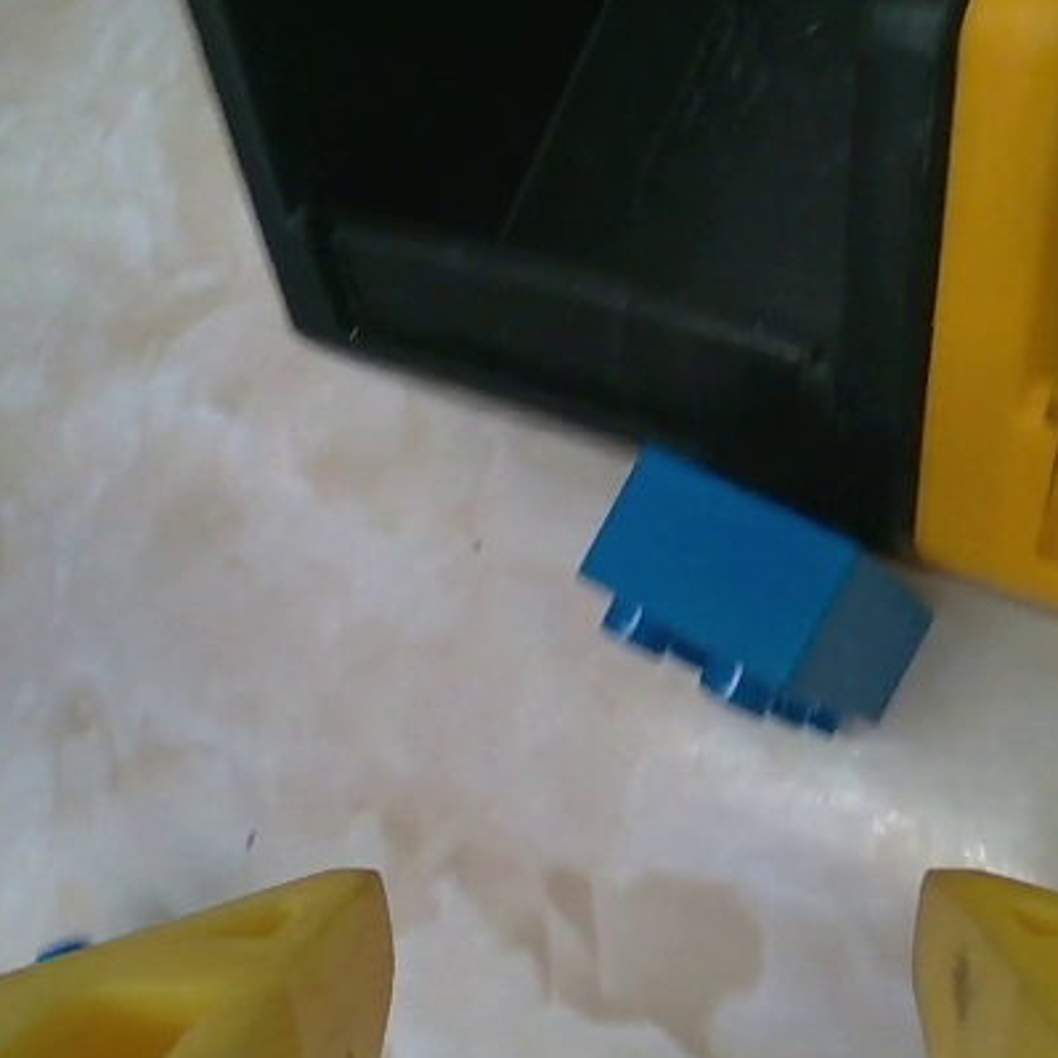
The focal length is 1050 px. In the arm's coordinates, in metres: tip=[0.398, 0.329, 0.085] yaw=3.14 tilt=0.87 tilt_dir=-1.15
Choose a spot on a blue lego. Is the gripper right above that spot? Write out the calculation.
Blue lego: at (754, 584)
Spot straight below the gripper: (862, 900)
Gap right in the image ~ 0.003 m
Gap up in the image ~ 0.036 m
Image right, in the arm's axes = (cos(yaw), sin(yaw)) = (cos(3.14), sin(3.14)) = (-1.000, 0.002)
Image up, in the arm's axes = (-sin(yaw), cos(yaw)) = (-0.002, -1.000)
Move = gap right * image right + gap up * image up = 0.003 * (-1.000, 0.002) + 0.036 * (-0.002, -1.000) = (-0.003, -0.036) m
Goal = tip + move = (0.398, 0.329) + (-0.003, -0.036) = (0.395, 0.293) m
Distance to move = sqrt((-0.003)**2 + (-0.036)**2) = 0.036 m
Lined up (within 0.02 m)? 0.036 >= 0.02, so no
